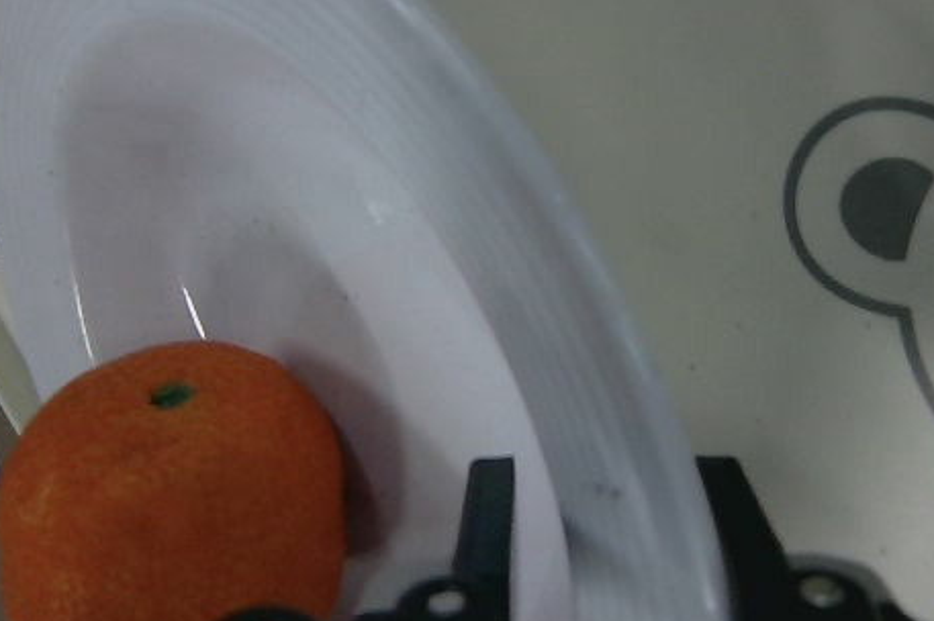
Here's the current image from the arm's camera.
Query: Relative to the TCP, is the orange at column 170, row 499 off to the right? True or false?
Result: False
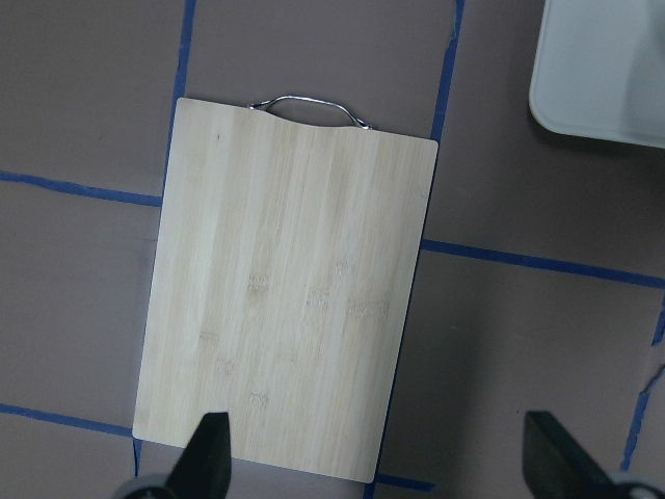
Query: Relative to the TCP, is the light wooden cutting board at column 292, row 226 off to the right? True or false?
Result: False
